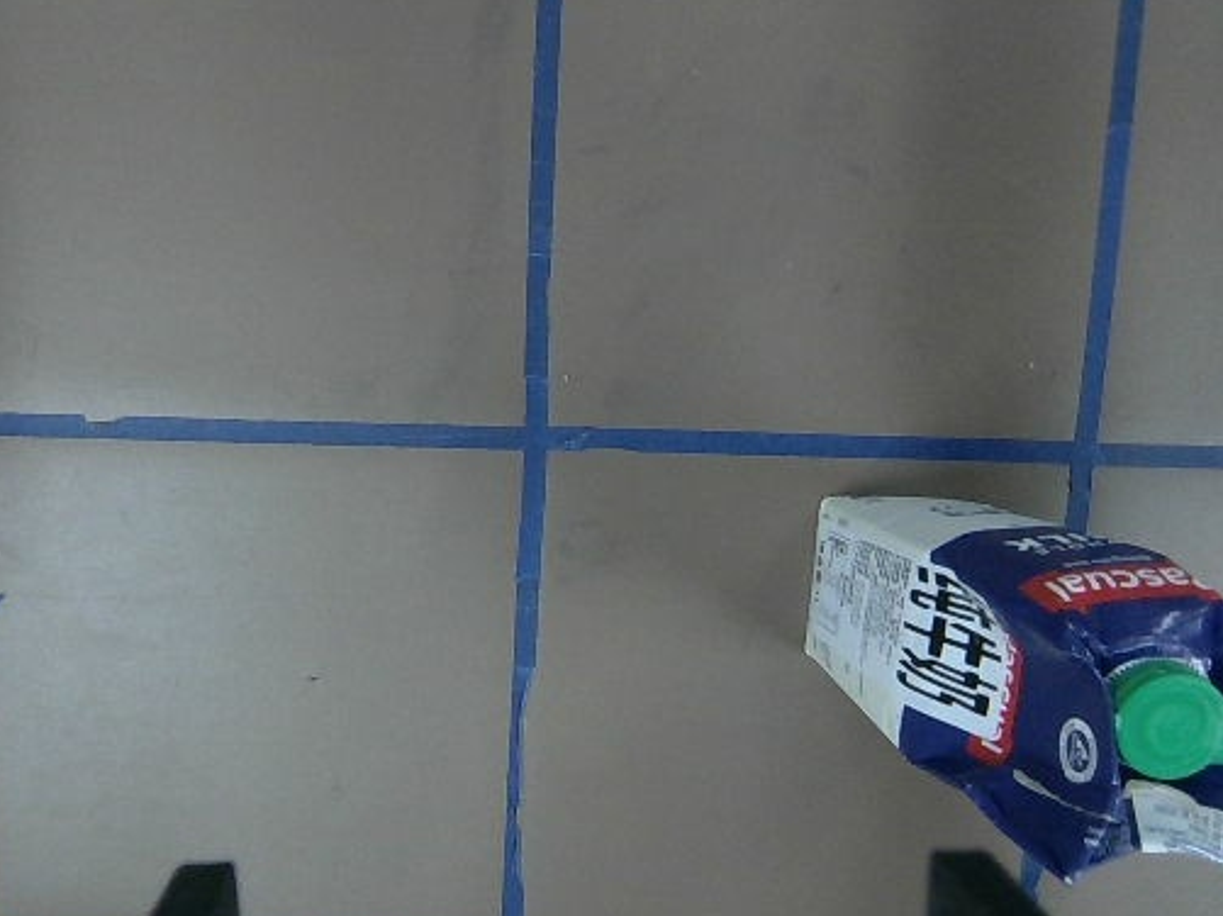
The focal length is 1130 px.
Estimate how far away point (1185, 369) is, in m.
0.484
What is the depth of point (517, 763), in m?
0.507
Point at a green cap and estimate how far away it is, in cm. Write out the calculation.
Pixel: (1177, 727)
Edges: (1180, 663), (1180, 778)
Size in pixels = 778 - 663 = 115 px
Actual size ≈ 3.2 cm
Depth = focal length × actual size / size in pixels = 1130 × 3.2 / 115 = 31.4 cm
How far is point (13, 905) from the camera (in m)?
0.514
